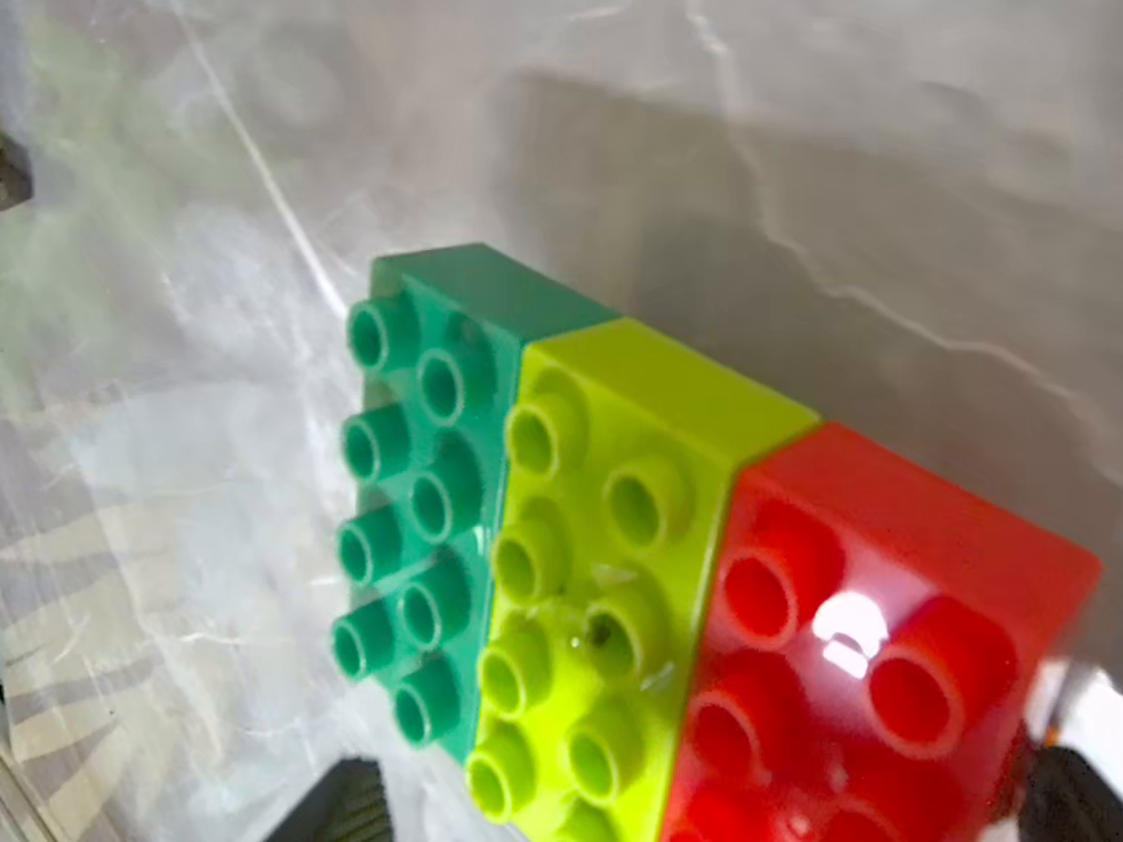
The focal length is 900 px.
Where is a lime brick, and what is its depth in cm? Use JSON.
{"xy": [636, 427], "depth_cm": 10.0}
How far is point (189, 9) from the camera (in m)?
0.231
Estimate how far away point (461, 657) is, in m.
0.127
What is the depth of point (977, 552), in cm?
8.9
